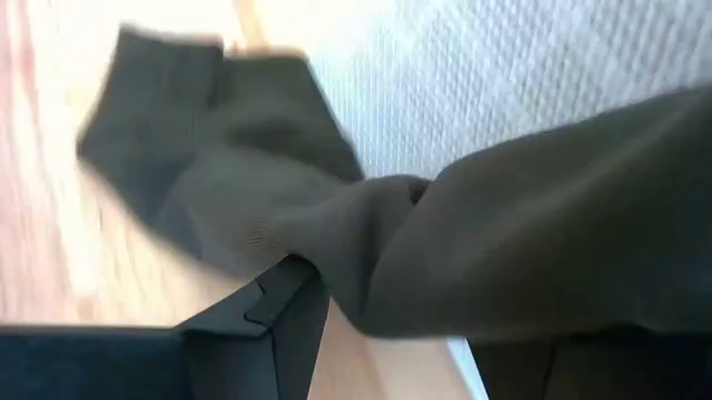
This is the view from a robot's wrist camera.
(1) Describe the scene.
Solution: A black gripper is at a piece of dark cloth that is bunched up near the middle of the view. Behind it are a light wood-grain surface and a pale textured material, and the picture is somewhat blurry.
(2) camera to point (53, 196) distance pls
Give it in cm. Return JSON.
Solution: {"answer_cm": 13.5}
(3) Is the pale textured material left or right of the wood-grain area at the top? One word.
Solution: Right
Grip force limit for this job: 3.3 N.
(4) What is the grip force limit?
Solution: The grip force limit is 3.3 N.
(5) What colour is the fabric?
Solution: The fabric is a dark olive grey.
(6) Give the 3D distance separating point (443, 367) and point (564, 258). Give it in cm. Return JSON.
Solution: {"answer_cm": 13.2}
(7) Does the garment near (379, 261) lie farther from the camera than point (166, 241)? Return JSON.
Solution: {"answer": false}
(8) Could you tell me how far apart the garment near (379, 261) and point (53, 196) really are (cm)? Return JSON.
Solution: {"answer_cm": 13.0}
